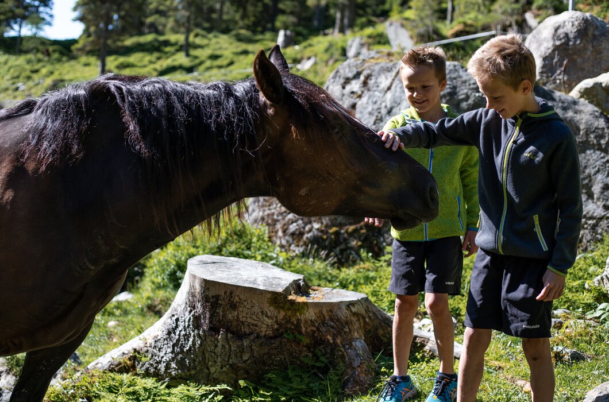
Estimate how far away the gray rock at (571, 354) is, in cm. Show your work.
Endpoints: (552, 353), (591, 357)
Physical size: about 27.0 cm
Apparent size = sqrt((591 - 552)^2 + (357 - 353)^2) = 39 px
Focal length: about 520 px
Distance = focal length * physical size / apparent size = 520 * 27.0 / 39 = 360.0 cm
